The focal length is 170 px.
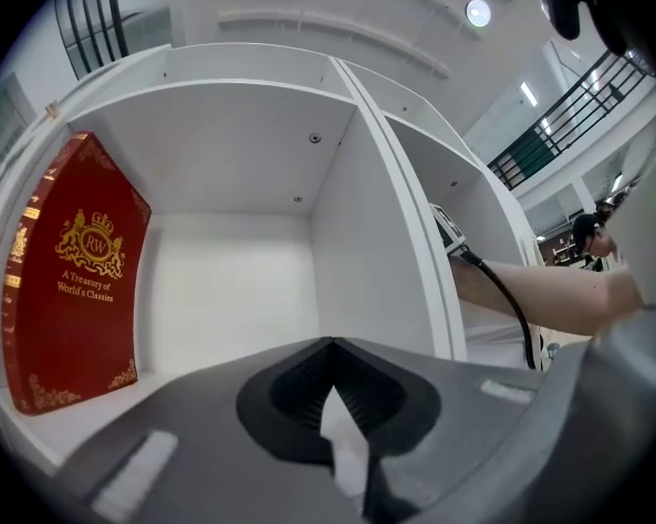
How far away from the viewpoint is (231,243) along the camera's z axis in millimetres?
288

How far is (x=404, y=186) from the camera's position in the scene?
11.0 centimetres

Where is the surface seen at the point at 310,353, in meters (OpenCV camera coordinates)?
(-0.009, 0.049, 0.083)

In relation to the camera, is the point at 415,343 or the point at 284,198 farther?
the point at 284,198

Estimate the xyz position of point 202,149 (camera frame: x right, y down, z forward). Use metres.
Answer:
(-0.162, -0.143, 0.159)

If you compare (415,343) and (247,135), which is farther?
(247,135)

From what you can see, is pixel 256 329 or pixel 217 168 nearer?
pixel 217 168

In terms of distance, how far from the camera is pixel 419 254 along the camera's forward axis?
94 millimetres

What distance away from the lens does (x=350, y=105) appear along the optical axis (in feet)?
0.459

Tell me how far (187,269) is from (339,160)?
1.011 feet

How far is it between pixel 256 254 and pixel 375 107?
296mm

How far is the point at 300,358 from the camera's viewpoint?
76 mm

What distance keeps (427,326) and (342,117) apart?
21.9 cm

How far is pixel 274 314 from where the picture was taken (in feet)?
0.911

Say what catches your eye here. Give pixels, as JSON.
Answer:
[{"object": "red book", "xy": [72, 292]}]

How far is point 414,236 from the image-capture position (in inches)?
3.82

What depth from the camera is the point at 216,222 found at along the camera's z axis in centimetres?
28.7

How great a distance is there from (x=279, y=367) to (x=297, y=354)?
0.052ft
